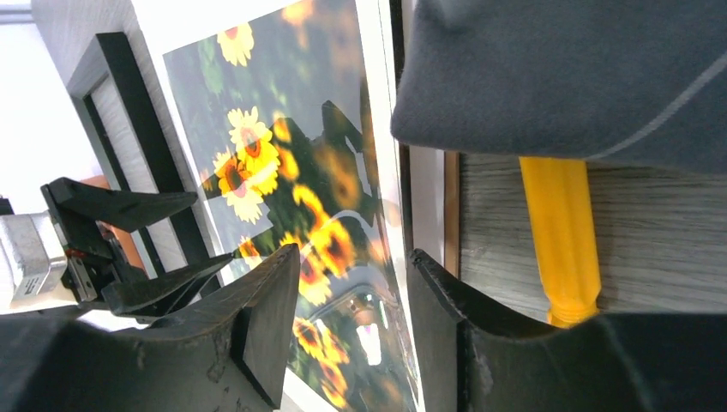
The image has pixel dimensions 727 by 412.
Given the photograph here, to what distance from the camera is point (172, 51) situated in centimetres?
28.8

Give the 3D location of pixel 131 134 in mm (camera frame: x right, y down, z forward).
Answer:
(-309, -104, 500)

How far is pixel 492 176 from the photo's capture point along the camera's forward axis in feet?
0.433

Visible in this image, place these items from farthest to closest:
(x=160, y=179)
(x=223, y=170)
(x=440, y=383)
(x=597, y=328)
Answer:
1. (x=160, y=179)
2. (x=223, y=170)
3. (x=440, y=383)
4. (x=597, y=328)

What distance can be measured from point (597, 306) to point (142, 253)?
0.753 meters

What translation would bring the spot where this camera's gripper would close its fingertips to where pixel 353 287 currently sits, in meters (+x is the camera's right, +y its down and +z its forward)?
(0.000, 0.029, 0.076)

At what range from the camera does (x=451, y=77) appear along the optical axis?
73mm

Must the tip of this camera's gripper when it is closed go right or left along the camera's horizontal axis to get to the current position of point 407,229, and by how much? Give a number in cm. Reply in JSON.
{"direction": "right", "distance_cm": 2.5}

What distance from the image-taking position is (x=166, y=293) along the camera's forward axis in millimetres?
302

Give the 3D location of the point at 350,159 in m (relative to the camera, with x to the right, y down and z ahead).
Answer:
(-0.004, -0.025, 0.181)

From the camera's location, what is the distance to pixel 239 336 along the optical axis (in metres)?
0.076

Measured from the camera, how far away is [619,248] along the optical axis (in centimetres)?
11.0

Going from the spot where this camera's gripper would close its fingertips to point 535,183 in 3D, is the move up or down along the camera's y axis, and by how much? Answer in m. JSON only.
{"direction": "up", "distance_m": 0.026}

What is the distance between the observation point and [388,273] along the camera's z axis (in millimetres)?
194

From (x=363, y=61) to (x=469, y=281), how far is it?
4.02 inches

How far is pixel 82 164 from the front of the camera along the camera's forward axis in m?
0.858

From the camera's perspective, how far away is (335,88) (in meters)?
0.170

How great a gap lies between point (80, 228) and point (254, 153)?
0.165 meters

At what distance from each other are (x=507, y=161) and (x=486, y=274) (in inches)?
1.91

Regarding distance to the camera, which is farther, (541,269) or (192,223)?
(192,223)

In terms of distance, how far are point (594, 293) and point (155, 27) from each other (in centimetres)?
34.7

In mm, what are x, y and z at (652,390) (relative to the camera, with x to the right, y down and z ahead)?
(24, 15, 30)

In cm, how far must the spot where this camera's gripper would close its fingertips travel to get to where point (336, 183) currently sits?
5.8

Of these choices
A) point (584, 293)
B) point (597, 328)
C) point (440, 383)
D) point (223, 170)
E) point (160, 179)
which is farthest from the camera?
point (160, 179)

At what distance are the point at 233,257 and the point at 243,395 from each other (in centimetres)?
30.7

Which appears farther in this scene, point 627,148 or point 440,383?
point 440,383

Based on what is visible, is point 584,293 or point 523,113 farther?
point 584,293
